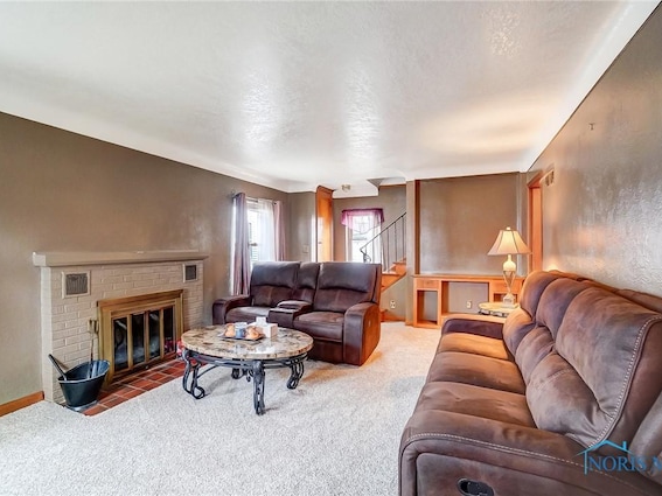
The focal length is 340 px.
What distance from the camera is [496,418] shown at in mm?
1458

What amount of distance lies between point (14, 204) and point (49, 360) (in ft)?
4.07

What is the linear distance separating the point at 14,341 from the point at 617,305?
3.77 meters

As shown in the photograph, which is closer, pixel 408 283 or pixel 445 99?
pixel 445 99

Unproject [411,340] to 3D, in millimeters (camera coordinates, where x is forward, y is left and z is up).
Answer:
(4527, -1061, -1215)

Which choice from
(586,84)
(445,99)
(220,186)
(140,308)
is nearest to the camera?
(586,84)

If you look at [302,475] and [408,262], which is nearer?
[302,475]

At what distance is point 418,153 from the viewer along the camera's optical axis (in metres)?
4.28

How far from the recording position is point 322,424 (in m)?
2.39

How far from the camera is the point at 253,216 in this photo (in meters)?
5.51

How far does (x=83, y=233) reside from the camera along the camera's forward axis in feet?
10.1

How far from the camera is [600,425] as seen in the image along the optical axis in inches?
42.9

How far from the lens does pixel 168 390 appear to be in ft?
9.73

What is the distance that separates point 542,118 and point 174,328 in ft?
14.1

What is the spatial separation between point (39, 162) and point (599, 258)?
4.11 metres

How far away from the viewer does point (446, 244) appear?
547cm

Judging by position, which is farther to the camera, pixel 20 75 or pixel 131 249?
pixel 131 249

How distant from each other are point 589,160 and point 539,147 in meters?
1.79

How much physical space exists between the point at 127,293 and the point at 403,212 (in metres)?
5.06

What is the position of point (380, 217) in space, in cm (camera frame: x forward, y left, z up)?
(698, -99, 62)

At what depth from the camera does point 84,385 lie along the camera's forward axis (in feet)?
8.61

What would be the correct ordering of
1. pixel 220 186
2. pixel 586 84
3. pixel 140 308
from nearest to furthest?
pixel 586 84 → pixel 140 308 → pixel 220 186

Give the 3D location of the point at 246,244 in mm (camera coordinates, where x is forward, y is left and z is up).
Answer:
(4971, 1212, 51)
